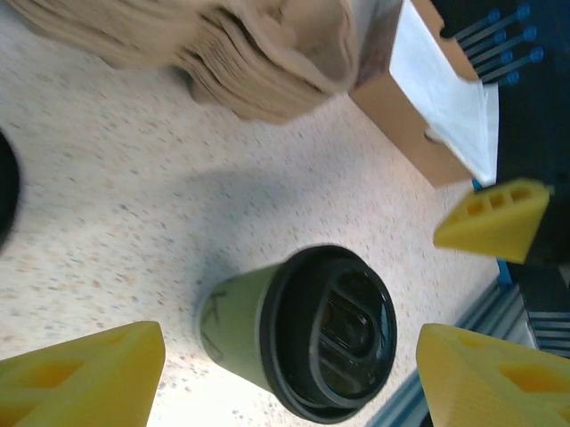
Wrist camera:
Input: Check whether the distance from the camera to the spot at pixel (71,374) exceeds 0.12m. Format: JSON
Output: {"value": false}
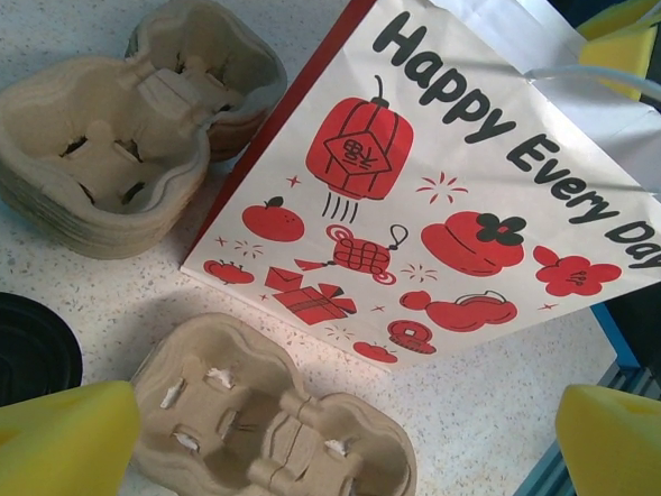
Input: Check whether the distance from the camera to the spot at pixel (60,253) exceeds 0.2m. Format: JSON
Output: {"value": true}
